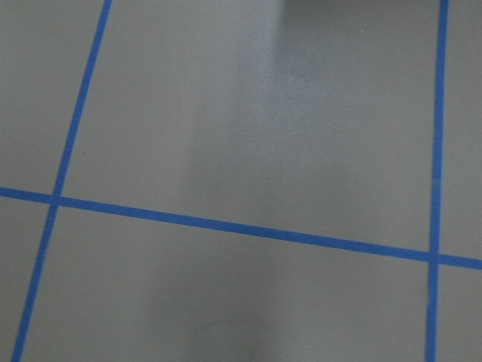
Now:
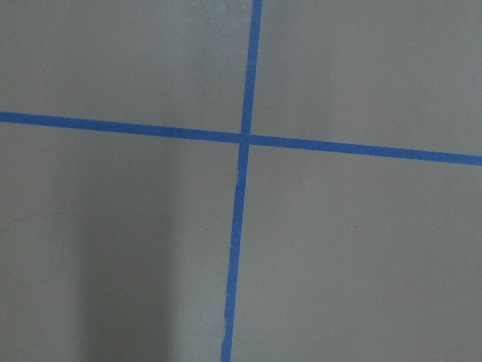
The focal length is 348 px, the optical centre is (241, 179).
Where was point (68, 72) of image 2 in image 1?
[260, 184]
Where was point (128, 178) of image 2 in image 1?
[313, 290]
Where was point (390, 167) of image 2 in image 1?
out of view
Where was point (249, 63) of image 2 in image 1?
[433, 182]
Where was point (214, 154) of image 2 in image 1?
[399, 271]
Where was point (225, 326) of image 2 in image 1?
out of view
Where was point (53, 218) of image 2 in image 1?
[238, 326]
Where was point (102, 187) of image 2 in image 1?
[287, 298]
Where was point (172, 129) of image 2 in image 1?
[356, 243]
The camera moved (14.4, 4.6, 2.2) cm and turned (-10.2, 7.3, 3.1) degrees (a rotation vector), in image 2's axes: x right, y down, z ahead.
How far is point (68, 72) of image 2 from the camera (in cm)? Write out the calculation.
Same point in image 1: (260, 184)
Lens distortion: small
With the camera's turn undone = (260, 184) rotated by (10.2, -7.3, -3.1) degrees = (214, 122)
Disparity in x = 214 - 68 = 146 px
Pixels from centre = 214 - 241 = -27 px
Depth = (focal length × move right - pixels from centre × move ahead) / disparity = (348 × 14.4 - (-27) × 2.2) / 146 = (5011.2 - (-59.4)) / 146 = 5070.6 / 146 = 34.7 cm
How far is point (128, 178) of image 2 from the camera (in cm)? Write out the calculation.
Same point in image 1: (313, 290)
Lens distortion: small
With the camera's turn undone = (313, 290) rotated by (10.2, -7.3, -3.1) degrees = (270, 221)
Disparity in x = 270 - 128 = 142 px
Pixels from centre = 270 - 241 = 29 px
Depth = (focal length × move right - pixels from centre × move ahead) / disparity = (348 × 14.4 - 29 × 2.2) / 142 = (5011.2 - 63.8) / 142 = 4947.4 / 142 = 34.8 cm
